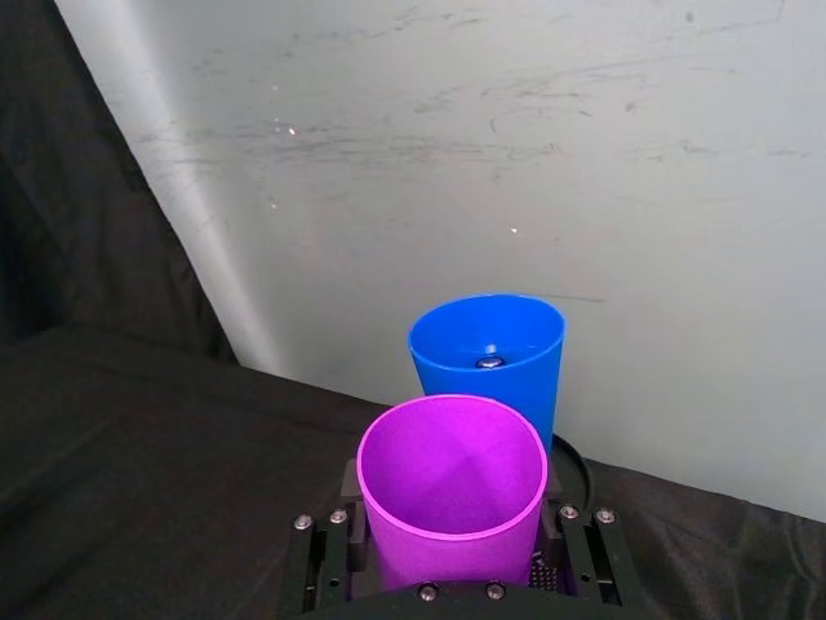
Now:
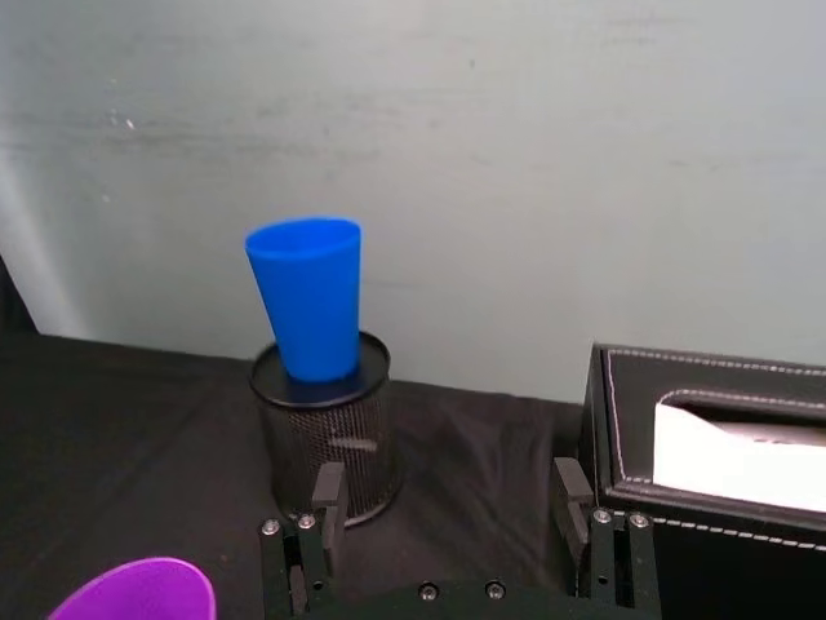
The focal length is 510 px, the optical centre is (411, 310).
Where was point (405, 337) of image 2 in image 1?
[583, 356]
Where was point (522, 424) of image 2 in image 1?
[769, 561]
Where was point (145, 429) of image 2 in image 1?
[298, 496]
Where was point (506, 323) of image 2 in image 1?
[717, 349]
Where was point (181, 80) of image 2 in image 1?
[337, 82]
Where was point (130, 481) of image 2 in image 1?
[281, 566]
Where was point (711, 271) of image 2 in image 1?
out of view
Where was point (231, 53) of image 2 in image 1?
[387, 46]
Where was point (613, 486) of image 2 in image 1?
out of view
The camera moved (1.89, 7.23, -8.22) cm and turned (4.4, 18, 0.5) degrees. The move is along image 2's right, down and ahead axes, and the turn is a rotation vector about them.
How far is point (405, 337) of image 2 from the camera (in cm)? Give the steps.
In image 1: (583, 356)
Lens distortion: small
Corrected for the turn = (583, 356) rotated by (-4.4, -18, -0.5) degrees = (418, 392)
Parallax in y = 392 − 337 = 55 px
Pixels from centre = 392 − 310 = 82 px
Depth = (focal length × move down − pixels from centre × move ahead) / parallax = (510 × 7.23 − 82 × (-8.22)) / 55 = (3687.3 − (-674.04)) / 55 = 4361.34 / 55 = 79.3 cm
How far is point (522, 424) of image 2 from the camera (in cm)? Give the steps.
In image 1: (769, 561)
Lens distortion: small
Corrected for the turn = (769, 561) rotated by (-4.4, -18, -0.5) degrees = (578, 568)
Parallax in y = 568 − 424 = 144 px
Pixels from centre = 568 − 310 = 258 px
Depth = (focal length × move down − pixels from centre × move ahead) / parallax = (510 × 7.23 − 258 × (-8.22)) / 144 = (3687.3 − (-2120.76)) / 144 = 5808.06 / 144 = 40.3 cm
